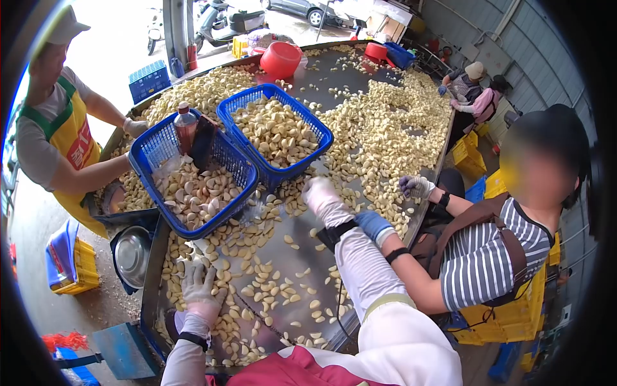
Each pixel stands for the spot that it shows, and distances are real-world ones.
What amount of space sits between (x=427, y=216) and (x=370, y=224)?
30.2 cm

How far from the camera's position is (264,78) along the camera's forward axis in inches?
37.92

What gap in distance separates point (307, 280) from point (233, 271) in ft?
0.957

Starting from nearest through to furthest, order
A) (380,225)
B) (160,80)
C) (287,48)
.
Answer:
(380,225), (287,48), (160,80)

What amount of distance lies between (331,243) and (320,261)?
0.814ft

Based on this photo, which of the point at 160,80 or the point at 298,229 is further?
the point at 160,80

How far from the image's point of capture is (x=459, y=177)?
0.687m

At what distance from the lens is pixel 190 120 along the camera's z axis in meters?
0.440

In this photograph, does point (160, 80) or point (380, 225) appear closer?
point (380, 225)

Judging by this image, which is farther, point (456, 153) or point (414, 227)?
point (456, 153)

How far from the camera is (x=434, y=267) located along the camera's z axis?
1.354 ft

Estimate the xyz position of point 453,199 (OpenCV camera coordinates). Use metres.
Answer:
(0.558, 0.029, 0.570)

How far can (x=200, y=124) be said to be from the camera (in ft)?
1.480

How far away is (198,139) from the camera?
475 mm

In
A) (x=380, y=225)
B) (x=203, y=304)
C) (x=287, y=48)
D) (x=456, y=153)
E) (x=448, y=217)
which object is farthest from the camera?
(x=456, y=153)

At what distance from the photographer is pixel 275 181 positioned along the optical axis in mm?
576

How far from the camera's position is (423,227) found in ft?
2.072

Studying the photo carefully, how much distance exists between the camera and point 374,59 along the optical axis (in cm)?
140.8

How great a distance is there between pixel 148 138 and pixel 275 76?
2.532 ft

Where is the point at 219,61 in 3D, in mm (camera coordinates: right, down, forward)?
(-1247, -1966, 2308)

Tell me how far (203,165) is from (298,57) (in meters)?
0.769

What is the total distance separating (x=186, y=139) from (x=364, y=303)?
0.593 meters

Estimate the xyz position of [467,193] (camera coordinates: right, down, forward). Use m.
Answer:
(1.481, 0.019, 1.302)
